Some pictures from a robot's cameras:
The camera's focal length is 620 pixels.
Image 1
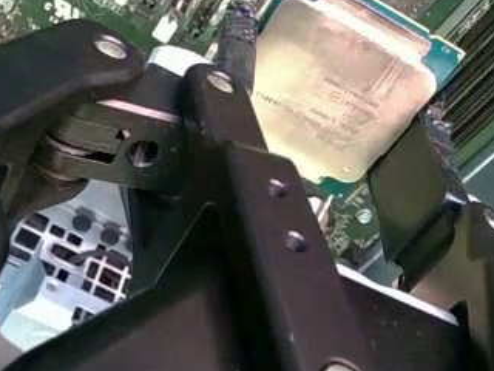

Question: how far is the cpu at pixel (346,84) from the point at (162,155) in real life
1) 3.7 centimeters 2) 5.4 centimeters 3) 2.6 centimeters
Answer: 2)

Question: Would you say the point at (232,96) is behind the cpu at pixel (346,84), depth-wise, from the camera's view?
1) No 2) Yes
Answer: 1)

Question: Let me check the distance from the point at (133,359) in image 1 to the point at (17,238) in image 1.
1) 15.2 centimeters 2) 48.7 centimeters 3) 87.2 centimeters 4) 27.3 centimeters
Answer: 4)

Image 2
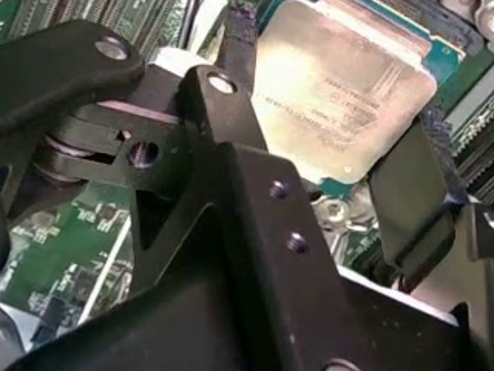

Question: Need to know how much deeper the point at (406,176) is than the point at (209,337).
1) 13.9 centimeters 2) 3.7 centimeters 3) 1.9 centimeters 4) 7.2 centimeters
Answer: 4)

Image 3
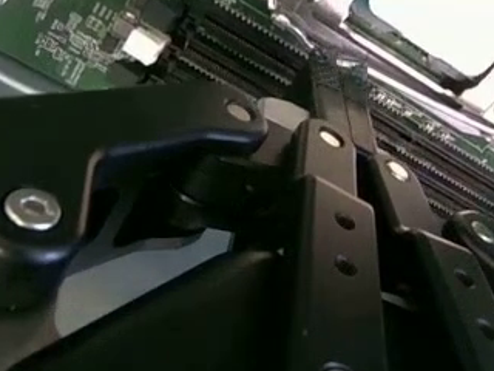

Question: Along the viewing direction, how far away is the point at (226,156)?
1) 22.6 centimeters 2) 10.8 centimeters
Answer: 2)

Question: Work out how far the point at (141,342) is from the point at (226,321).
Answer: 1.2 centimeters

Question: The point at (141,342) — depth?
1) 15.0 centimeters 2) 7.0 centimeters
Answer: 2)

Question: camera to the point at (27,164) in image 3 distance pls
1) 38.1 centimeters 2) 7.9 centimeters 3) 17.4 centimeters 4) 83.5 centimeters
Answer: 2)

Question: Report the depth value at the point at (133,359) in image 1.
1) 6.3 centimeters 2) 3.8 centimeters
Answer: 1)

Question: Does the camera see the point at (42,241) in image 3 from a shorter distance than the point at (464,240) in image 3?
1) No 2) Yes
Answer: 2)

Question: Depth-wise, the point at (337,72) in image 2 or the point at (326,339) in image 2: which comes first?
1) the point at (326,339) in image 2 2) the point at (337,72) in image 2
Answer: 1)

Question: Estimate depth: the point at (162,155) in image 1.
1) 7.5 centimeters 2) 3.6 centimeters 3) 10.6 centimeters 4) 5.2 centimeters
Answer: 3)

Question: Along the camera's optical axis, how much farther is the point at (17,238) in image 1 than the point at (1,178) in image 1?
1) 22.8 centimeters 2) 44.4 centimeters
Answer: 1)

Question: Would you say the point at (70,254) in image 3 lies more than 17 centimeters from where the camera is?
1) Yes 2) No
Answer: 2)

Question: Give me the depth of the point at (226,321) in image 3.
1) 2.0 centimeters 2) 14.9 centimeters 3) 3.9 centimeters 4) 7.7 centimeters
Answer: 4)

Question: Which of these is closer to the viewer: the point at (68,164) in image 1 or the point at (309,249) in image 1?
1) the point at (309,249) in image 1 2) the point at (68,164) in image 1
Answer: 1)

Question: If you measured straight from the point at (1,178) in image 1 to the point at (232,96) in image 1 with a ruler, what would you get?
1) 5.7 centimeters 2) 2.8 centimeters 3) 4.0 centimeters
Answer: 3)

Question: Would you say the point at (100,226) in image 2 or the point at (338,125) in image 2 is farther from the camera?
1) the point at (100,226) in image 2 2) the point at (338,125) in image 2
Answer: 1)

